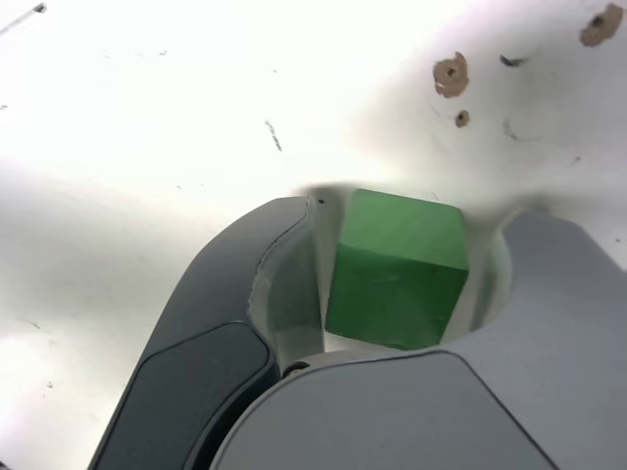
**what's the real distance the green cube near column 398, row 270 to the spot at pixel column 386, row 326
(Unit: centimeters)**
2.2 cm

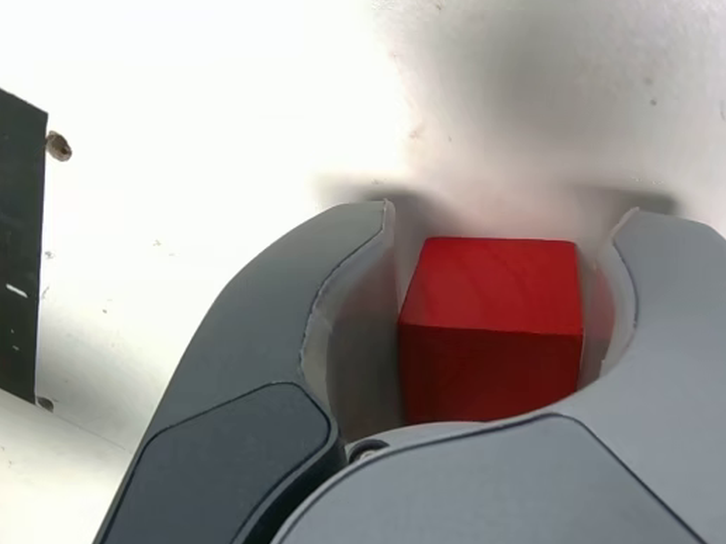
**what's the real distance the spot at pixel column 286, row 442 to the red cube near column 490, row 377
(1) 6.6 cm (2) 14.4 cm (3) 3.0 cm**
1

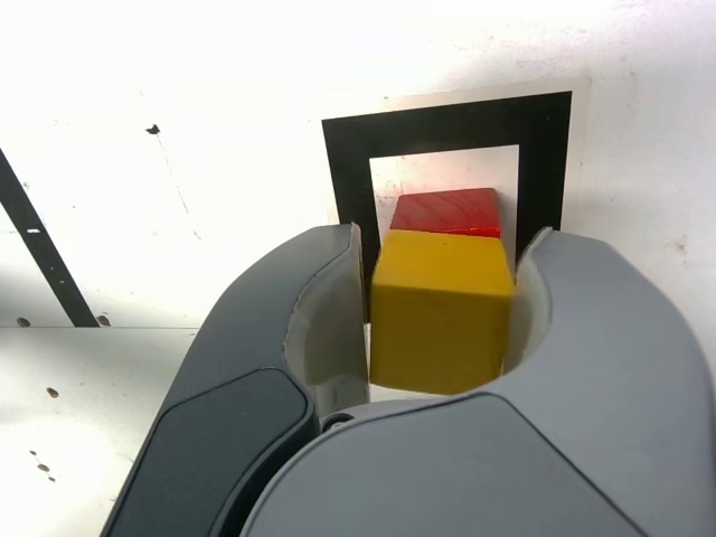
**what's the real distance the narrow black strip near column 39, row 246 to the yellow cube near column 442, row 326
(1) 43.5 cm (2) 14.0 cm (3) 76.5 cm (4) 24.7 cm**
4

